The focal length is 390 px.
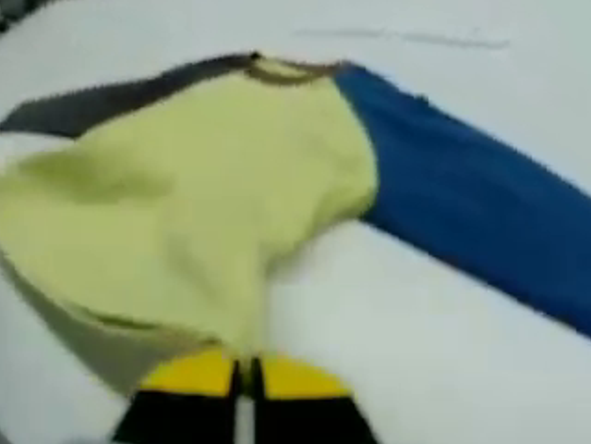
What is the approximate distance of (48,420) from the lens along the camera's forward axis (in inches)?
7.54

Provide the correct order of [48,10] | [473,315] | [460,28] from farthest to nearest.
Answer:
[48,10]
[460,28]
[473,315]

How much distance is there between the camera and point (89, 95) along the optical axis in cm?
49.1

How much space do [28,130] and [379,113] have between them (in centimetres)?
48.9

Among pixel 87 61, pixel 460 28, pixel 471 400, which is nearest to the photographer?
pixel 471 400

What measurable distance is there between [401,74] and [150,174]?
0.277 meters

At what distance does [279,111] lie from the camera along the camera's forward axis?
36.6 cm

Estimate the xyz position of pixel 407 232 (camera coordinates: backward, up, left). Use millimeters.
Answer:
(-253, -8, -75)

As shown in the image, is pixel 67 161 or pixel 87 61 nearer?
pixel 67 161

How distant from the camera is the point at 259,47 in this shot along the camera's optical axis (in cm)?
48.7

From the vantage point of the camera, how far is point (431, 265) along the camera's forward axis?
9.33 inches

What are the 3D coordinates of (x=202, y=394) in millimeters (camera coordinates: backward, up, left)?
(-86, -43, 21)

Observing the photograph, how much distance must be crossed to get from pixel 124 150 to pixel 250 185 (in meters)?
0.127

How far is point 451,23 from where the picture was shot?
453 mm

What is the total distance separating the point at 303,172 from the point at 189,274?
125 mm

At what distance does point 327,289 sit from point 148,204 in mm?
152

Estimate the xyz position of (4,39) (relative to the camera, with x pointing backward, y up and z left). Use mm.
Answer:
(-1130, 728, 1188)

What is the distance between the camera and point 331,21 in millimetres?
510

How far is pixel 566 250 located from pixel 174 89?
439 mm

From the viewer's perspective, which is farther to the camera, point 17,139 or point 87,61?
point 87,61

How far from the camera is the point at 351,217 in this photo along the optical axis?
0.895 feet

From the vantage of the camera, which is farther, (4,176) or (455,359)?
(4,176)

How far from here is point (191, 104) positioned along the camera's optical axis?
0.403 meters
